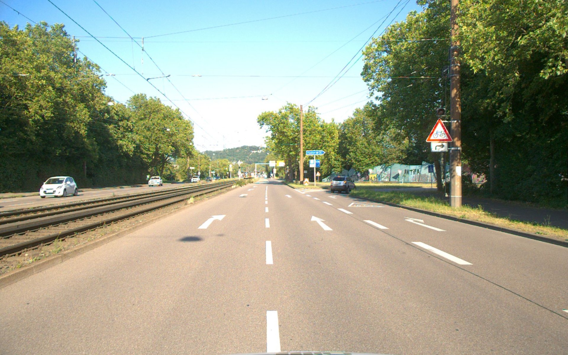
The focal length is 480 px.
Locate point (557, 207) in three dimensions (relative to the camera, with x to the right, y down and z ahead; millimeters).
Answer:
(12194, 1434, 21684)

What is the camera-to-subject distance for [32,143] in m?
49.6

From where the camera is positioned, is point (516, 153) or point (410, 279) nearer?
point (410, 279)

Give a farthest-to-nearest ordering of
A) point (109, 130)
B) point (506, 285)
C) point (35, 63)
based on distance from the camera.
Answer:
1. point (109, 130)
2. point (35, 63)
3. point (506, 285)

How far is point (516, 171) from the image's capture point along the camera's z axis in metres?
26.9

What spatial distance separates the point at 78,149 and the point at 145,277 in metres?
60.9

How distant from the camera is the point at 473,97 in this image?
2740 cm

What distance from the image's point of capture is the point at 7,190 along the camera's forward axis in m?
46.3

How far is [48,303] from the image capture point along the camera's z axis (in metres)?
5.69

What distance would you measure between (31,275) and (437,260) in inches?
272

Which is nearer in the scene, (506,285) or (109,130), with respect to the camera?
(506,285)

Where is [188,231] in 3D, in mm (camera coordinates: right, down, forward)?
(-2749, 1481, 13052)

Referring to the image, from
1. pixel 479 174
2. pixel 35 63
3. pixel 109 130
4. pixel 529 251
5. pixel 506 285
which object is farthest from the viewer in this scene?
pixel 109 130

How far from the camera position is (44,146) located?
5343cm

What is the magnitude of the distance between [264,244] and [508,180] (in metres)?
21.8

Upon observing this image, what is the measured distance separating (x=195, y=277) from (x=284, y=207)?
15.7 metres

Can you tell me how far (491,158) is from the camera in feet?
105

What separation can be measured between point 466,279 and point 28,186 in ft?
173

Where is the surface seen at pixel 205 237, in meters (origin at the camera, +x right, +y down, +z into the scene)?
(-2.05, 1.48, 11.79)

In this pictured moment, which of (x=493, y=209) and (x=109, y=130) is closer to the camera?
(x=493, y=209)

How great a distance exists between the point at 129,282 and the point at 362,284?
131 inches

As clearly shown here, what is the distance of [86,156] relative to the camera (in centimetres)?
6529

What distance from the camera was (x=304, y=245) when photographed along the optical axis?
10710 mm
